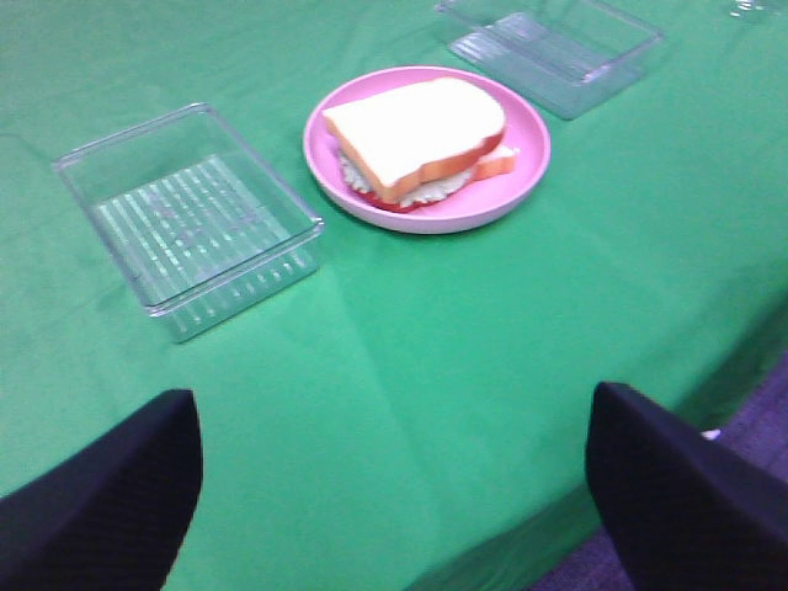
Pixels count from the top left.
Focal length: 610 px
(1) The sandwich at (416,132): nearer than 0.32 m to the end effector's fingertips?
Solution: no
